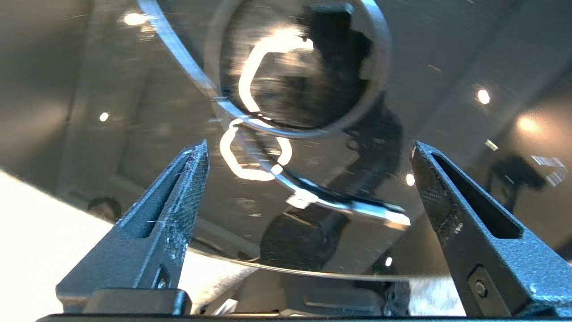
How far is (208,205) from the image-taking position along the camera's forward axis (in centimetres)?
21.3

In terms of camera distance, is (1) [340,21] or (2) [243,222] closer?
(1) [340,21]

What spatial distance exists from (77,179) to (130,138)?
0.06m

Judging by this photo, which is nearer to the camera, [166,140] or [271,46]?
[271,46]

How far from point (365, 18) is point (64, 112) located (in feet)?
0.65

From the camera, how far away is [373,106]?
0.553 ft

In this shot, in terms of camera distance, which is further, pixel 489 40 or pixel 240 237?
pixel 240 237

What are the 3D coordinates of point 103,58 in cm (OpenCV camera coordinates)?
(-10.9, -6.5, 17.5)

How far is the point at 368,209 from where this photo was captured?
191 mm

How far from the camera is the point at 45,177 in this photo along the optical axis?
0.22 metres

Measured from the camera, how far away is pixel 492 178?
17.9 centimetres

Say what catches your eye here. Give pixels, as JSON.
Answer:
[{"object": "thin looped cable", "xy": [286, 179]}]

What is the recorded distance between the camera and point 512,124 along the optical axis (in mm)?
164

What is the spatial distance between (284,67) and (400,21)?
0.211ft

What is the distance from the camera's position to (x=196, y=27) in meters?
0.16

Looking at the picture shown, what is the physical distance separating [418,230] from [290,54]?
0.14 meters

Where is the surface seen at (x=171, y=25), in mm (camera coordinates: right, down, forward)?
(-63, -79, 163)

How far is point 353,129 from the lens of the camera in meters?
0.18
